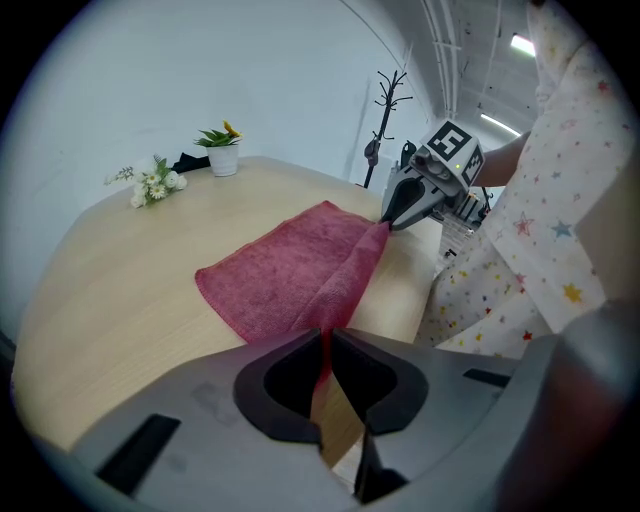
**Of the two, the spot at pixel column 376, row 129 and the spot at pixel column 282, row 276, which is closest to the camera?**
The spot at pixel column 282, row 276 is the nearer one.

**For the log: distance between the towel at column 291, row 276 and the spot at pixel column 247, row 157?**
About 86.7 centimeters, straight-line.

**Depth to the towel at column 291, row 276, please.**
The towel at column 291, row 276 sits about 16.1 centimeters away.

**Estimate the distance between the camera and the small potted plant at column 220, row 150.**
Approximately 34.4 centimeters.

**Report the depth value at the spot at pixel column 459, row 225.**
289.9 centimeters, roughly.

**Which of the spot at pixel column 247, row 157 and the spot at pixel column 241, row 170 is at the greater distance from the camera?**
I think the spot at pixel column 247, row 157.

